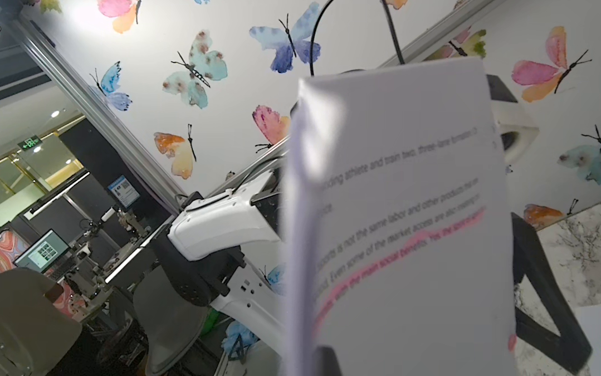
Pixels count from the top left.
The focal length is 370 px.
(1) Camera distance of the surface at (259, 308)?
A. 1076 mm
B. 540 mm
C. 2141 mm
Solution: B
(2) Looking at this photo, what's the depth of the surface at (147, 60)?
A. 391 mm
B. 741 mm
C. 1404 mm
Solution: B
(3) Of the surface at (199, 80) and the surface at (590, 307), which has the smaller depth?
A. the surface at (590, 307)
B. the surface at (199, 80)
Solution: A
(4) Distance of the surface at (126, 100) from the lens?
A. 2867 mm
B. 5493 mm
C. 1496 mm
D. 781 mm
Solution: D
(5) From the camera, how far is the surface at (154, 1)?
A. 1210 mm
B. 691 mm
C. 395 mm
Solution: B
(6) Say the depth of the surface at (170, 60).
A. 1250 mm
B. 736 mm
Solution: B
